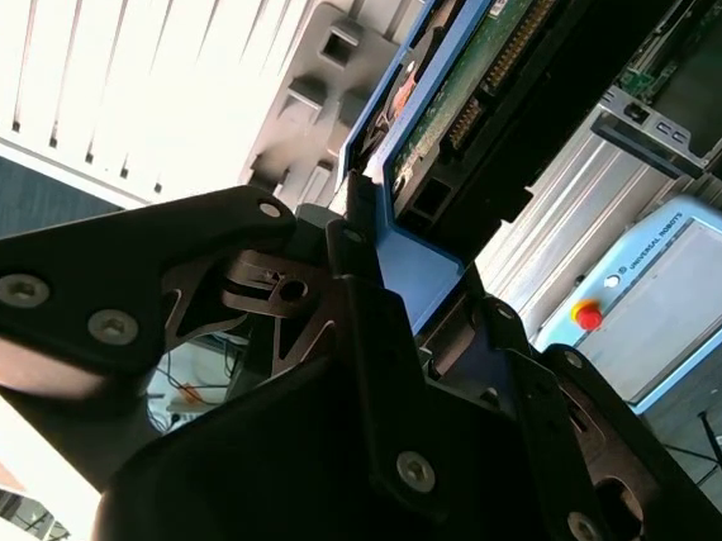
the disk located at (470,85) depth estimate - 124 mm.
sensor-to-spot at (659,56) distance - 472 mm.
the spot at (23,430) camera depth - 66 mm.
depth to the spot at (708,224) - 543 mm.
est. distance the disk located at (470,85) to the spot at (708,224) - 550 mm.
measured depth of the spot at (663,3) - 101 mm.
